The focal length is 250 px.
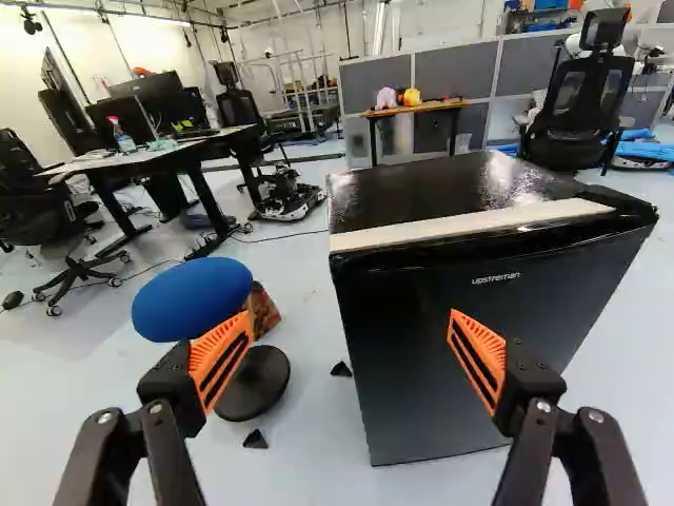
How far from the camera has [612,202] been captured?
1.172 feet

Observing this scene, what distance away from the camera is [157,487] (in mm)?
78

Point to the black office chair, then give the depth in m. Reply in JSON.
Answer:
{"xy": [574, 104], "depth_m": 1.405}

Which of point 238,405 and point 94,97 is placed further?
point 94,97

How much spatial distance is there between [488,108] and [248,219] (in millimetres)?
2764

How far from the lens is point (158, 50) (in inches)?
187.73

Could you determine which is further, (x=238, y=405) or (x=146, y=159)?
(x=146, y=159)

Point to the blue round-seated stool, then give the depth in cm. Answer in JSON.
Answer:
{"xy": [193, 299], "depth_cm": 63.4}

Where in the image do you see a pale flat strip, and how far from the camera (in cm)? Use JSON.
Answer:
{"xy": [474, 224], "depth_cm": 35.9}

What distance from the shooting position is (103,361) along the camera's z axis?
4.109ft

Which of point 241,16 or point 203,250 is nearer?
point 203,250

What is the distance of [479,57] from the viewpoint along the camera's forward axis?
7.829 feet

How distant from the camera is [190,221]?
2.480m

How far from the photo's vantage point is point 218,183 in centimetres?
361.4

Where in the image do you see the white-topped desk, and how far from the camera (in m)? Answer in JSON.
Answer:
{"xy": [126, 159], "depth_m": 1.426}

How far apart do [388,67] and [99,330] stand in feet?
10.525

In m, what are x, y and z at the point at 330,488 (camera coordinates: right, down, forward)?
(-0.051, 0.667, 0.737)

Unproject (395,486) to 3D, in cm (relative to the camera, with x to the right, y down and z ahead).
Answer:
(14.0, 64.8, 72.3)

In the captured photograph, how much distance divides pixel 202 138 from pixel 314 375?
167.1 cm

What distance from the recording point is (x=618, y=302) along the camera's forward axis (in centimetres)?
112.1

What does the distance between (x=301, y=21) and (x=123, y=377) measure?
21.255 feet
